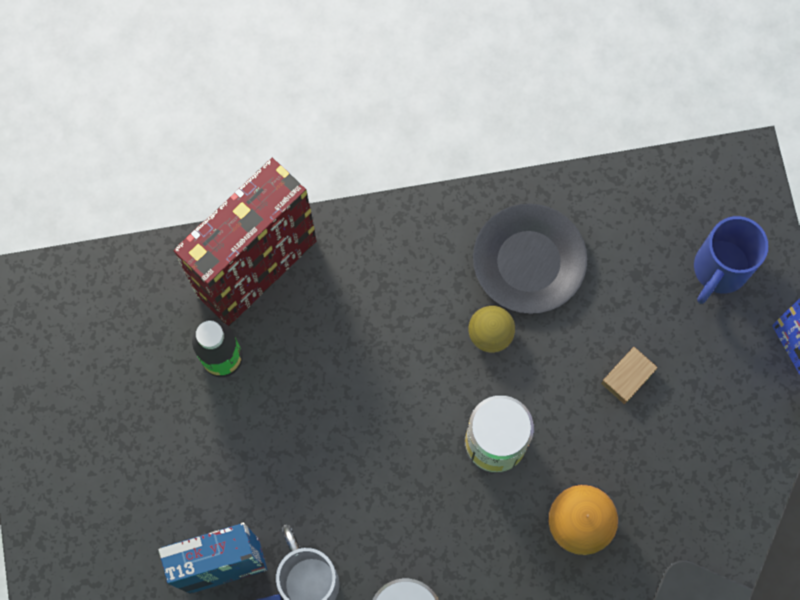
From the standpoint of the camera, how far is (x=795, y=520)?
158.6 centimetres

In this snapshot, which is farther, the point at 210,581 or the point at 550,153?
the point at 550,153

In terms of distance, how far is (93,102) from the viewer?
8.875 feet

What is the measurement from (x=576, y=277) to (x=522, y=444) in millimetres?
255

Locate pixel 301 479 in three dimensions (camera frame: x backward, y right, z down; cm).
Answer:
(-180.8, -11.9, 21.6)

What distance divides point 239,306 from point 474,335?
0.29 m

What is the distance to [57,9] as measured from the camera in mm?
2751

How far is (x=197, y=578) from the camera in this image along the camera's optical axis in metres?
1.64

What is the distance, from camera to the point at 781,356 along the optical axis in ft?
6.05

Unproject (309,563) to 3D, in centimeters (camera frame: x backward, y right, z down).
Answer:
(-177.8, -10.7, 31.3)

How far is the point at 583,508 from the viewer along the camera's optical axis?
172.5 centimetres

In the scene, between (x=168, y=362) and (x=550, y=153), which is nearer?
(x=168, y=362)

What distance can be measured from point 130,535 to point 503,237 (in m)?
0.58

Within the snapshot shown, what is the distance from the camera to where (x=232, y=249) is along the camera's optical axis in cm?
166.7

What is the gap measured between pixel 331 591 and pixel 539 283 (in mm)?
471

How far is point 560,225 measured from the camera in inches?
73.73

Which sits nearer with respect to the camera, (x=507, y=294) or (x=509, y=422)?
(x=509, y=422)
